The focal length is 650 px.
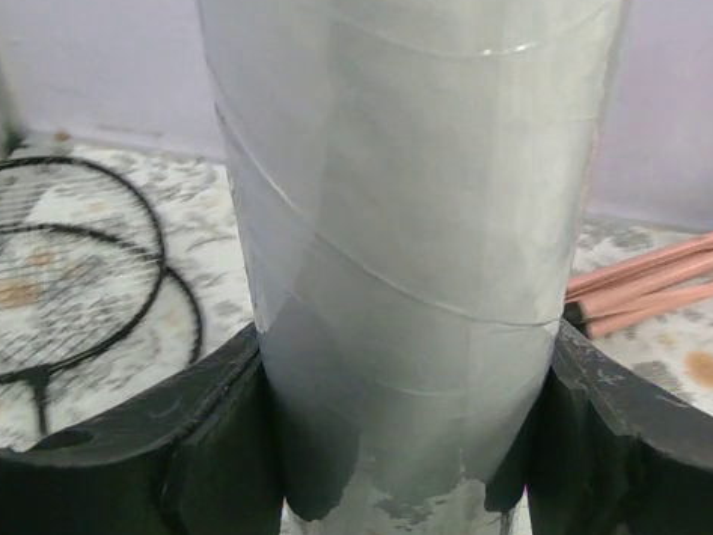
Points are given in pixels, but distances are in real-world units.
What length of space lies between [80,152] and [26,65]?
92 millimetres

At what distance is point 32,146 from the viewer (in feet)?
2.201

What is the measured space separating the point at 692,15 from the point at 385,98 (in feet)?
1.870

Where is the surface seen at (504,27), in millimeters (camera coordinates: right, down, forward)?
(14, -23, 60)

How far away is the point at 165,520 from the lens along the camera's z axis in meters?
0.071

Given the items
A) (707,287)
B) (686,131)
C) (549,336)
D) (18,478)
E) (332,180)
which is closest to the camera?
(18,478)

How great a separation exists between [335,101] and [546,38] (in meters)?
0.022

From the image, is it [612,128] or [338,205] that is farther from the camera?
[612,128]

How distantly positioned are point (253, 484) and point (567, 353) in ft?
0.176

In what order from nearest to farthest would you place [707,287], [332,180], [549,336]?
[332,180]
[549,336]
[707,287]

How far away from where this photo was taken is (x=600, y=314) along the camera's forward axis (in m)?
0.527

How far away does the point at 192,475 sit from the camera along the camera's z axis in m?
0.074

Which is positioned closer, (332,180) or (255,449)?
(332,180)

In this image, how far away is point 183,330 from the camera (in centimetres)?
51.8

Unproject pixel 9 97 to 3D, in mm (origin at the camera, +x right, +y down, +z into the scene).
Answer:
(-334, -167, 658)

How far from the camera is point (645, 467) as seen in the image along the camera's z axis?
0.207 feet

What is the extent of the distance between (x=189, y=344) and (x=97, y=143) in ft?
0.902

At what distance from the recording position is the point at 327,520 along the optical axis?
0.114 m

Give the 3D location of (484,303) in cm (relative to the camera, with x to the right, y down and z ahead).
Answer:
(1.7, 0.5, 8.2)

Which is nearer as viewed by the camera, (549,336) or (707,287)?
(549,336)

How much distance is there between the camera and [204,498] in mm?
79

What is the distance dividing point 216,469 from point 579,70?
0.064 metres

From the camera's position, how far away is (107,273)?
0.547 m
